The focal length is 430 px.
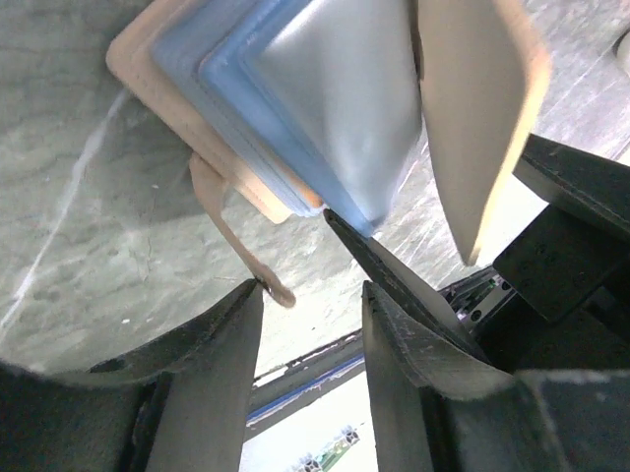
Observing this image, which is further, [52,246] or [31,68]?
[52,246]

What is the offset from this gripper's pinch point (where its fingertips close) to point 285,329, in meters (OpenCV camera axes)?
(-0.018, 0.045, 0.138)

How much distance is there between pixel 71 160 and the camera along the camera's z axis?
115 millimetres

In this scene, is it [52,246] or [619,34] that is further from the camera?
[619,34]

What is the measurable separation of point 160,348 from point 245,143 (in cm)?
6.5

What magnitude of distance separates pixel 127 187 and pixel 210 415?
7.8 cm

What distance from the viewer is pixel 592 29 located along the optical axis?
261mm

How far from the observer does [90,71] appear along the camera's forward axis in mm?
102

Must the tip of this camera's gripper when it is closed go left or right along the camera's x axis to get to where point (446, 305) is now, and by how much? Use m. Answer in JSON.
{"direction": "right", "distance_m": 0.056}

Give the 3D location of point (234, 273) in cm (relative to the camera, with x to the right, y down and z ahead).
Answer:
(-3.8, 1.8, 20.1)

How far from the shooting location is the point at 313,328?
1.048ft

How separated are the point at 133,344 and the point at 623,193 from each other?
0.196 meters

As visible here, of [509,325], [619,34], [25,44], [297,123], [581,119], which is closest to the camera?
[25,44]

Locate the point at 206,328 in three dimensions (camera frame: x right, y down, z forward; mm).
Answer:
(-25, 21, 98)

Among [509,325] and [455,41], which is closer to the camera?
[455,41]

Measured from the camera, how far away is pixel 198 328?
0.098 metres

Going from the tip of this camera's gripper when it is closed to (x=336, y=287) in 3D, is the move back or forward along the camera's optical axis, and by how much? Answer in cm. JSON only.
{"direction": "forward", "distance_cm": 14.1}

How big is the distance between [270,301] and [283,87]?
0.157m

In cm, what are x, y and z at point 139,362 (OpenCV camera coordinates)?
(-3.2, 2.3, 7.8)

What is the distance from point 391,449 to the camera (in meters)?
0.080

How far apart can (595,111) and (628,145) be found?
0.283 m

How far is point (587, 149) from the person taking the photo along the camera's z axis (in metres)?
0.476

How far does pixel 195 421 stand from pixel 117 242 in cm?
8.8

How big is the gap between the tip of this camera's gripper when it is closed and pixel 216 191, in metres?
0.048

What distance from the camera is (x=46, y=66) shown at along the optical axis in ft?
0.315

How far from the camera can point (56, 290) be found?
0.142 m

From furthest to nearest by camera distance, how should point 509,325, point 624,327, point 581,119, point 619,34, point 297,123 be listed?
point 581,119
point 619,34
point 509,325
point 624,327
point 297,123
